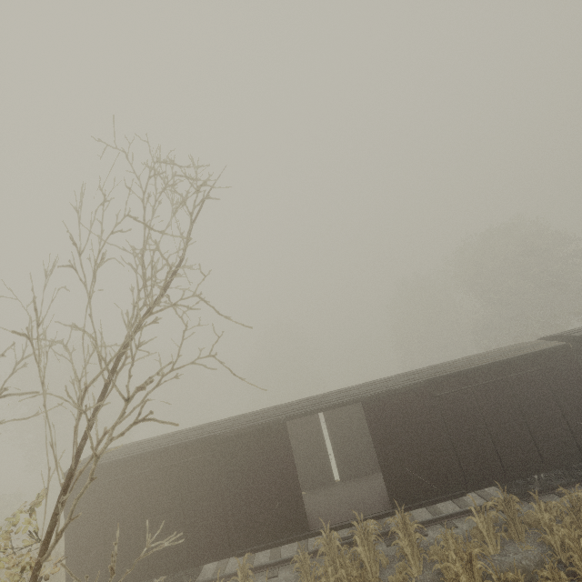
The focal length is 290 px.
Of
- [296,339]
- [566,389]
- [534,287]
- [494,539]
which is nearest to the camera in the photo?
[494,539]

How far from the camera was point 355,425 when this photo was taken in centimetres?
1326

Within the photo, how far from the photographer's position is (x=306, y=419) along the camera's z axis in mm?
13398

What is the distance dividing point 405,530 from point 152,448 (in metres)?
8.71

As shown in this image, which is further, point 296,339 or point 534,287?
point 296,339

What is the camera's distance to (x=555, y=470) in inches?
392

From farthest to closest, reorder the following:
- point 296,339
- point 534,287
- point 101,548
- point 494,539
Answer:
point 296,339 → point 534,287 → point 101,548 → point 494,539

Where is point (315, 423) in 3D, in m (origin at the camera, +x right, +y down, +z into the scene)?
(1.11, 6.07, 13.34)

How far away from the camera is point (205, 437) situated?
402 inches

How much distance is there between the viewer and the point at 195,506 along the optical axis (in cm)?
970

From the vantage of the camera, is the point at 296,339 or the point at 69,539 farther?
the point at 296,339

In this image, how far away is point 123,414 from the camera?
365 centimetres

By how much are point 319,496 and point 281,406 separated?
400 centimetres

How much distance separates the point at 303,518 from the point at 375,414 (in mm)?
4072

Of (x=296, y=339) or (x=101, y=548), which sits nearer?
(x=101, y=548)

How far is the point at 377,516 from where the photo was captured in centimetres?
930

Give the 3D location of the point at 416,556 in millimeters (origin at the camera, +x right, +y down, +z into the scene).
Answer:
(3659, 7784, 8516)

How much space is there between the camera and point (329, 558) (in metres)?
8.81
